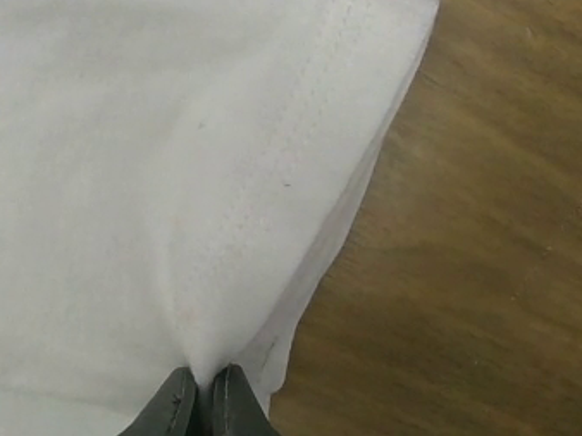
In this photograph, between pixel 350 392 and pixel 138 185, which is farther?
pixel 350 392

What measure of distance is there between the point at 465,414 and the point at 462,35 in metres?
0.089

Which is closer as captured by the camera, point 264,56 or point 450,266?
point 264,56

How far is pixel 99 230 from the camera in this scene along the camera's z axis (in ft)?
0.452

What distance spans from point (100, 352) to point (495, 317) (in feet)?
0.302

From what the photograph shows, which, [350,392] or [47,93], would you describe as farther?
[350,392]

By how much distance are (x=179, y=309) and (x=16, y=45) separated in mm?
62

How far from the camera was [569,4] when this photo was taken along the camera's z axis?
0.151 m

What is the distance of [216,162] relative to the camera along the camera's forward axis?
142 millimetres

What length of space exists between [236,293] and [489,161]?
6.3cm

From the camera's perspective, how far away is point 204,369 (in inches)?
5.70

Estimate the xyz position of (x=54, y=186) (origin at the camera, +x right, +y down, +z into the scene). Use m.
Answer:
(-0.048, -0.006, 0.135)

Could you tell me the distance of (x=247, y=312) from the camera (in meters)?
0.148

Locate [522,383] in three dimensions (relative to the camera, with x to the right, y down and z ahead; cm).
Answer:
(5.7, 4.1, 16.8)

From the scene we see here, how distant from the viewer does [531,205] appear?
15.9 cm

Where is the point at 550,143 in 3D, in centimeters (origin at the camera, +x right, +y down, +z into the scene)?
(5.6, -1.6, 15.7)

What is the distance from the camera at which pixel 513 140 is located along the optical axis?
156mm

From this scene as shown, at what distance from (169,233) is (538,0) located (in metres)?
0.090

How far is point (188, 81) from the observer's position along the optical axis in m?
0.136

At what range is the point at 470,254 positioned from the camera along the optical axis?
160 mm

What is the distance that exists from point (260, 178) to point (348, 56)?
0.030 m
